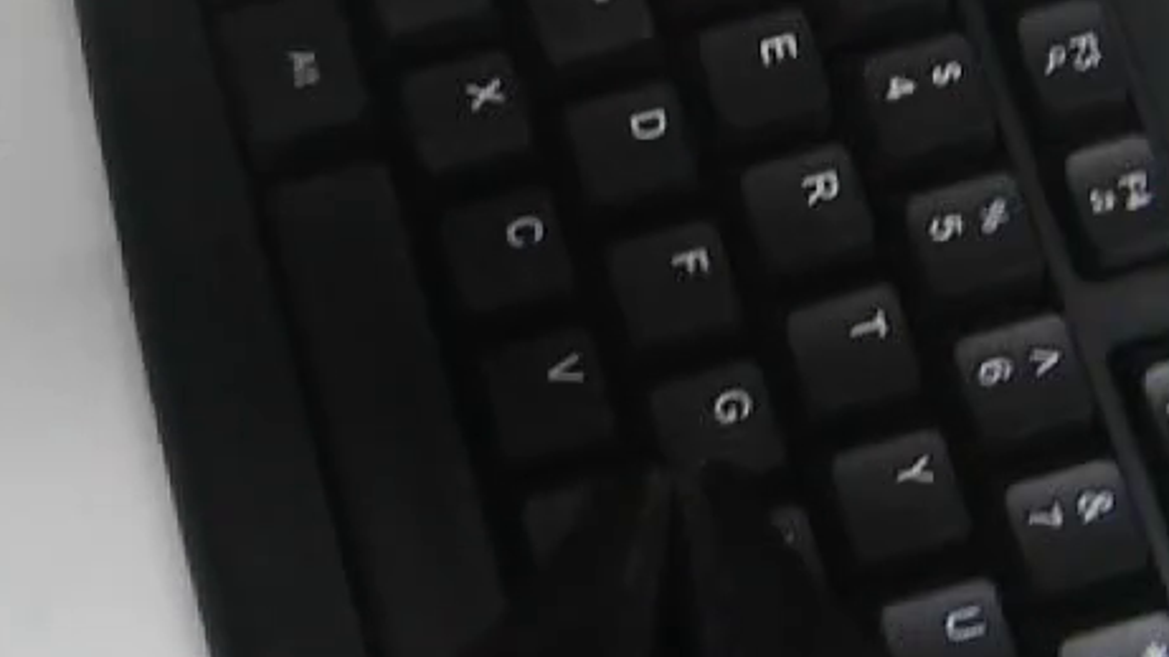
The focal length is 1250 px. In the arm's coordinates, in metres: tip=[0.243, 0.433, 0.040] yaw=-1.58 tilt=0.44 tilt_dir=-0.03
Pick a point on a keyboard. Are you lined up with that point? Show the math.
Keyboard: at (356, 348)
Where the gripper would land: (661, 569)
Error right in the image ≈ -0.038 m
Error up in the image ≈ 0.026 m
Image right, in the arm's axes = (cos(yaw), sin(yaw)) = (cos(-1.58), sin(-1.58)) = (-0.009, -1.000)
Image up, in the arm's axes = (-sin(yaw), cos(yaw)) = (1.000, -0.009)
Move = error right × image right + error up × image up = -0.038 × (-0.009, -1.000) + 0.026 × (1.000, -0.009) = (0.026, 0.038) m
Target = tip + move = (0.243, 0.433) + (0.026, 0.038) = (0.269, 0.471) m
Length of the move = √(0.026² + 0.038²) = 0.046 m
Lined up (within 0.02 m)? 0.046 ≥ 0.02, so no
